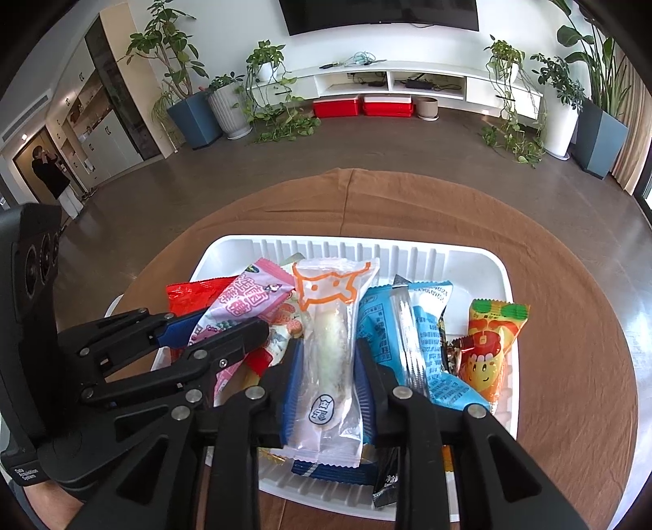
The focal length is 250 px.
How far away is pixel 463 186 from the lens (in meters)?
0.26

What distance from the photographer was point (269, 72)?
4.181 feet

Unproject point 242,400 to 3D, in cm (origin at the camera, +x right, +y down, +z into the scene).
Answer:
(-2.7, 3.8, 7.1)

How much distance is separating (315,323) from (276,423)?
6.4cm

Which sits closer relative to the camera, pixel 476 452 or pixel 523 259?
pixel 476 452

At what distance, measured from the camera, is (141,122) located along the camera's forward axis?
170.1 centimetres

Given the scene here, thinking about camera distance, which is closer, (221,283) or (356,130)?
(221,283)

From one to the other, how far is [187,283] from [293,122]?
1.75m

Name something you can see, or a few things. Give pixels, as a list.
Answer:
- clear packet [332, 322]

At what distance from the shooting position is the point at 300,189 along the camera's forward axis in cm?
31.4

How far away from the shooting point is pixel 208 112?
1574 mm

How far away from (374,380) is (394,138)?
1513 mm

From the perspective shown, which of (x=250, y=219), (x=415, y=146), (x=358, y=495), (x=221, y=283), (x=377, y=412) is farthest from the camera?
(x=415, y=146)

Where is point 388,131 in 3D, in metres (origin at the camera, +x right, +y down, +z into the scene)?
(0.382, -0.938, 1.319)

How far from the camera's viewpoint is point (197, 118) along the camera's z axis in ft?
5.06

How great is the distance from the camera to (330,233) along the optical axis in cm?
26.1

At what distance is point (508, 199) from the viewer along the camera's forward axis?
86.5cm

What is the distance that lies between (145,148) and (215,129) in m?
1.19
